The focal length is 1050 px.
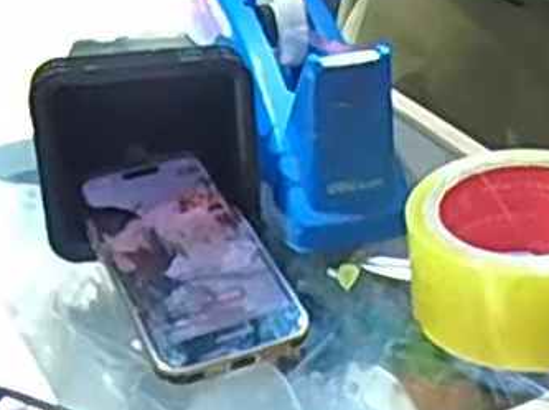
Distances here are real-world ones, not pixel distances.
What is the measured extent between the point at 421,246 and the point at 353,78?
0.345 ft

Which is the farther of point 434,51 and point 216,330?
point 434,51

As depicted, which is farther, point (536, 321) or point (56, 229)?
point (56, 229)

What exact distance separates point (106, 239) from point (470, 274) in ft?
0.59

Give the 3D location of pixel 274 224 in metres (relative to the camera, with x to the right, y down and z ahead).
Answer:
(0.000, 0.011, 0.568)

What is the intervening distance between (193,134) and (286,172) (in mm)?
92

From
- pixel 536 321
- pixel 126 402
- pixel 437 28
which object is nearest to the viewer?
pixel 536 321

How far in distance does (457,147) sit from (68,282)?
0.25 meters

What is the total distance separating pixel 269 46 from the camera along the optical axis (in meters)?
0.59

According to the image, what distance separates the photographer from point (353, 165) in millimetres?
532

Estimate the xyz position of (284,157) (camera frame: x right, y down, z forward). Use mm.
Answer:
(5, -25, 546)

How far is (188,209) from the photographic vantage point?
53.3cm

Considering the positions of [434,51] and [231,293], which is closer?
[231,293]

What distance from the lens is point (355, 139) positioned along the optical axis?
0.53 metres

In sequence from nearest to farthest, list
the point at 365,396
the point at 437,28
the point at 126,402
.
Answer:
the point at 126,402 < the point at 365,396 < the point at 437,28

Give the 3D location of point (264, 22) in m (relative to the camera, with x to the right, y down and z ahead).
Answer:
(-0.006, -0.103, 0.595)

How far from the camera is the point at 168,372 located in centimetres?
45.0

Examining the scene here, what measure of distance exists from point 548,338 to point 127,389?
0.19 meters

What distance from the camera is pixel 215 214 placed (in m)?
0.53

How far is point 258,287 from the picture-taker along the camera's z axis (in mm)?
489

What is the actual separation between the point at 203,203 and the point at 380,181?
0.09 metres

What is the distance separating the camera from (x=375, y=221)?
0.54 meters

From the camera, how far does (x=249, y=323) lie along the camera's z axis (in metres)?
0.47
